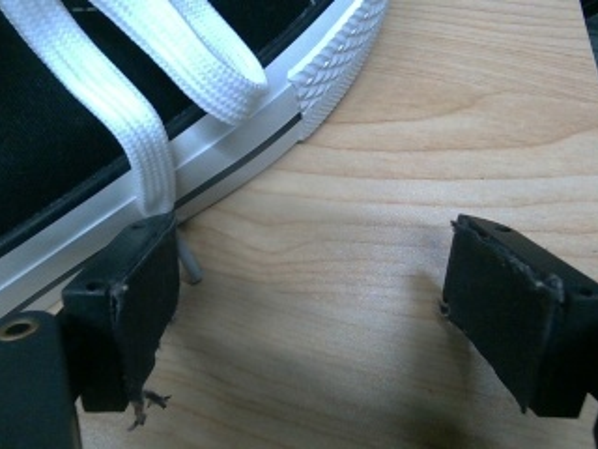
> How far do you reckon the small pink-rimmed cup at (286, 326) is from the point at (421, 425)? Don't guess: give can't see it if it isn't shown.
can't see it
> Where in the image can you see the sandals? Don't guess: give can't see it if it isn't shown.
can't see it
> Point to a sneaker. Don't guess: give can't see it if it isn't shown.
(17, 159)
